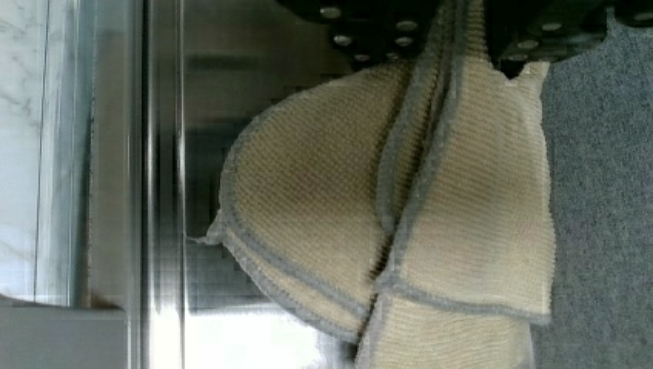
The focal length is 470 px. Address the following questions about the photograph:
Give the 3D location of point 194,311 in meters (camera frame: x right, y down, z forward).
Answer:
(-0.046, 0.044, 0.159)

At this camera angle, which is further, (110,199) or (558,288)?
(558,288)

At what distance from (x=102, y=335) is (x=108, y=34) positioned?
0.344 feet

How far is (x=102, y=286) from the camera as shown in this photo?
0.161 meters

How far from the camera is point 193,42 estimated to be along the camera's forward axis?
0.166 metres

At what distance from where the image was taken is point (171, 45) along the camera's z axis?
16.6 cm

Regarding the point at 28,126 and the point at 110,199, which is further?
the point at 28,126

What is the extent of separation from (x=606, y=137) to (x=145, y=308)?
35.3cm

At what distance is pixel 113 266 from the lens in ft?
0.526

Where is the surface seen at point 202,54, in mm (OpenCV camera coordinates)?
(-45, -43, 165)

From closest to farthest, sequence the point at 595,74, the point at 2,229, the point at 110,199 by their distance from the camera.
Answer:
1. the point at 110,199
2. the point at 2,229
3. the point at 595,74

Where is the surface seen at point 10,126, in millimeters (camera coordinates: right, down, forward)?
(-221, -36, 325)

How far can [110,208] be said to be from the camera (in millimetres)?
164

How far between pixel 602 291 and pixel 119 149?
38.6 cm

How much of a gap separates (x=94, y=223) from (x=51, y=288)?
19.5 centimetres

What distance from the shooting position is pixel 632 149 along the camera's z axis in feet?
1.172

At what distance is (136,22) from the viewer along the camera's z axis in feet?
0.543

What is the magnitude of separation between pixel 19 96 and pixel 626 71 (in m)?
0.434

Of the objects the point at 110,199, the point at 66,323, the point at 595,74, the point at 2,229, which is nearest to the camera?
the point at 66,323

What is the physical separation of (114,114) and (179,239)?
50mm

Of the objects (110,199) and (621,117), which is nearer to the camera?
(110,199)

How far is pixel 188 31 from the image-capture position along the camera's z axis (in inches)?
6.55

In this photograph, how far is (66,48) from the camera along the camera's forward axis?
13.78 inches
